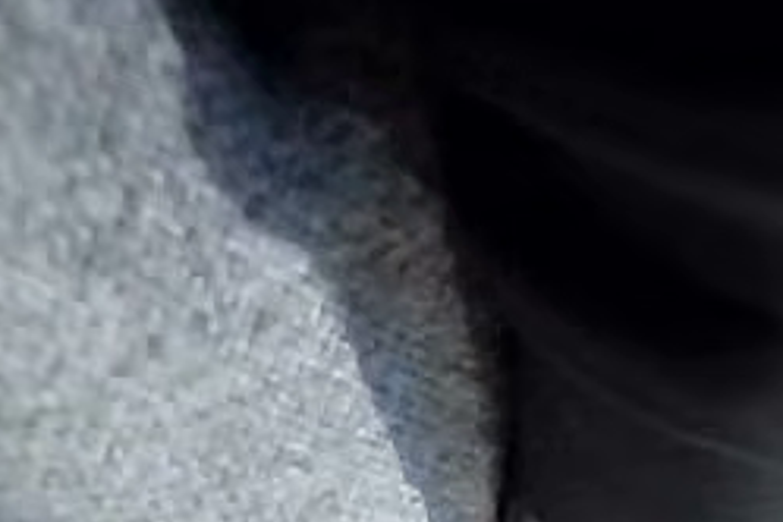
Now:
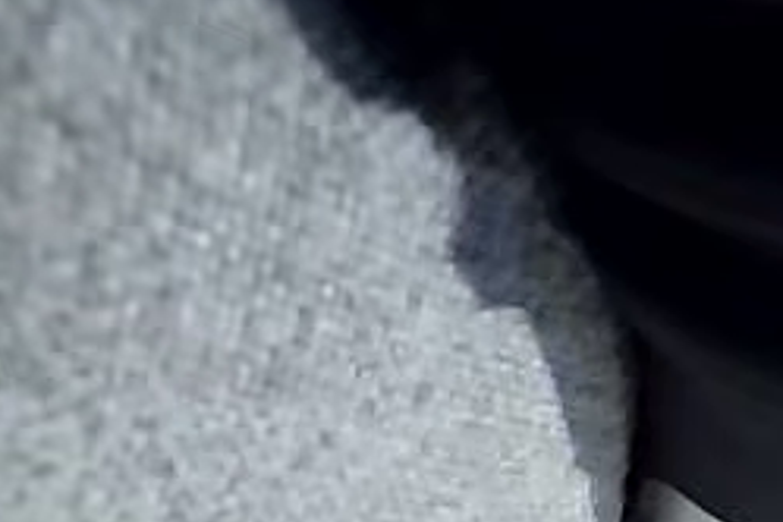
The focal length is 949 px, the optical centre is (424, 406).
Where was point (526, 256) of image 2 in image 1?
moved
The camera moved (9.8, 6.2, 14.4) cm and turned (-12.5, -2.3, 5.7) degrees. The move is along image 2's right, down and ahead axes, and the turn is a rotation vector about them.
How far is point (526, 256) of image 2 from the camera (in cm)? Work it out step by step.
In image 1: it moved, so can't triangulate
Depth by eye ≈ 8.4 cm
